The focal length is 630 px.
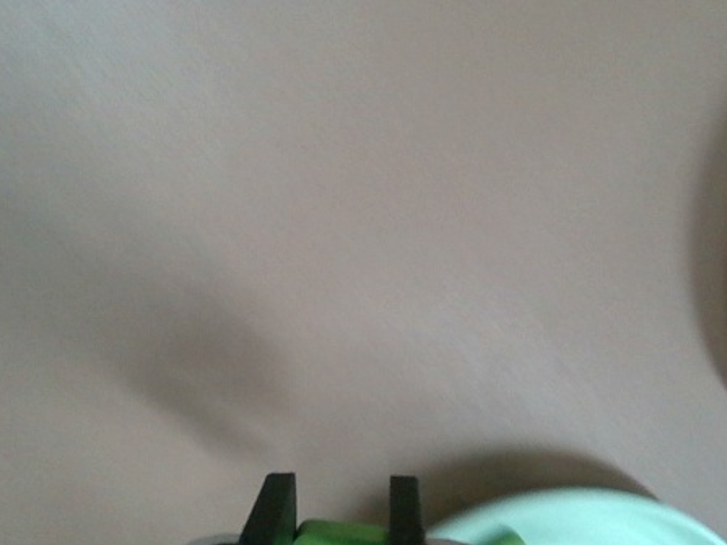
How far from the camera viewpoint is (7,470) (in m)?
0.21

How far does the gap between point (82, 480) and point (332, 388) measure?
0.09 metres

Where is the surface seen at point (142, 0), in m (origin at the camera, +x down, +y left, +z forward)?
(-0.088, 0.072, 0.208)

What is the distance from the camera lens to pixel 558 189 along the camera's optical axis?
0.772ft

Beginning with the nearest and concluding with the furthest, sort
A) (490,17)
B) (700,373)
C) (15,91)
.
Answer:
(15,91)
(490,17)
(700,373)

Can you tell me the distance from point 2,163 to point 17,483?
0.346 ft

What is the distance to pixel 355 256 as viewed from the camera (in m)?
0.22

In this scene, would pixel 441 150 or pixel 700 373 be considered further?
pixel 700 373

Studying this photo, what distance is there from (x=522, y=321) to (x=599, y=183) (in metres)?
0.06

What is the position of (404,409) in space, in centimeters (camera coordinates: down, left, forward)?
(5.0, -1.5, 23.1)

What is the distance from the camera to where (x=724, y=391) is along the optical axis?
0.831 ft

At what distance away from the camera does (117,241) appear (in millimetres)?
211

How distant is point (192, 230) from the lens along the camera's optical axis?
0.21m

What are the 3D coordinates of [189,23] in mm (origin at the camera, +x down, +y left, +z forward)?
(-82, 57, 211)

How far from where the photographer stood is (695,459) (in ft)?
0.83

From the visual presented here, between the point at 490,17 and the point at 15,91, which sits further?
the point at 490,17

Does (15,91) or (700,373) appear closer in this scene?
(15,91)

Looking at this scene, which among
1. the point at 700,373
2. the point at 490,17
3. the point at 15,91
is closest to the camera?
the point at 15,91

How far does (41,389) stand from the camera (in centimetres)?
21.0

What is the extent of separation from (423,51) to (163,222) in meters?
0.11

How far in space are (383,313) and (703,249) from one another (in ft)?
0.43

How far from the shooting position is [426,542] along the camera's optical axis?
12.9 cm

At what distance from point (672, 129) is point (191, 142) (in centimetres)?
18.0
